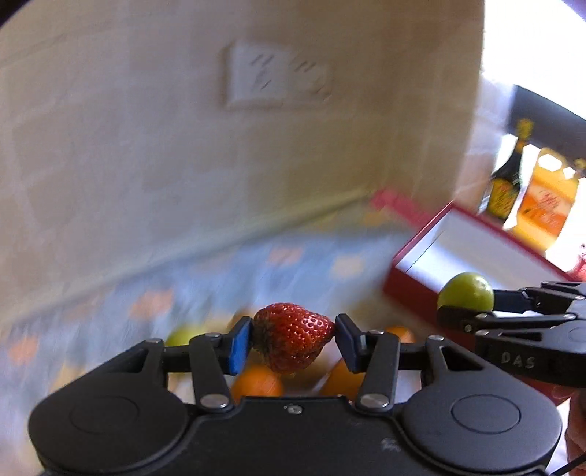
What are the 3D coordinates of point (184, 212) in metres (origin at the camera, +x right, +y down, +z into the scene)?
(-0.150, -0.059, 0.350)

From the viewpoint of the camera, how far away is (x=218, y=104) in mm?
294

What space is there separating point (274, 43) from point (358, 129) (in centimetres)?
23.5

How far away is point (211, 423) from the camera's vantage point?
51mm

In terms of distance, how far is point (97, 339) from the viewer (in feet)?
0.78

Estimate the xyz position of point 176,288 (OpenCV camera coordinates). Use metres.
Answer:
(-0.146, 0.041, 0.317)

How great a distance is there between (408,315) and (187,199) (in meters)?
0.32

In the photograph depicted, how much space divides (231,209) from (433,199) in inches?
13.88

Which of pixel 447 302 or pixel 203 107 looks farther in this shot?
pixel 203 107

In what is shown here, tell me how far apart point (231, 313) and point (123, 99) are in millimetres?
275

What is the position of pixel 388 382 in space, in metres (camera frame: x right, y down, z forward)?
(0.025, 0.034, 0.065)

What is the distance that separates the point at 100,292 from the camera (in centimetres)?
29.1

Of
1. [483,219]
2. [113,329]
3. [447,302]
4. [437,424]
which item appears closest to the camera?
[437,424]

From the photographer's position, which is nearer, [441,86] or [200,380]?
[200,380]

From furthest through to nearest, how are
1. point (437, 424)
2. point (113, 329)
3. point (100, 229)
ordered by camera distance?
point (100, 229) > point (113, 329) > point (437, 424)

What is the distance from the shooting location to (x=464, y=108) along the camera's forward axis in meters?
0.33

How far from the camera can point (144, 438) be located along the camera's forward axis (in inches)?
1.61

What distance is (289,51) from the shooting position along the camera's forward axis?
0.30m

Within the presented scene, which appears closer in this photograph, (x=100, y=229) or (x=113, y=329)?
(x=113, y=329)

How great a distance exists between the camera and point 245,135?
1.125 feet

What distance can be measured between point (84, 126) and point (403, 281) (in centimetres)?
41.0

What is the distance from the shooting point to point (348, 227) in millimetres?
459

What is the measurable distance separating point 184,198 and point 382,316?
0.970 feet
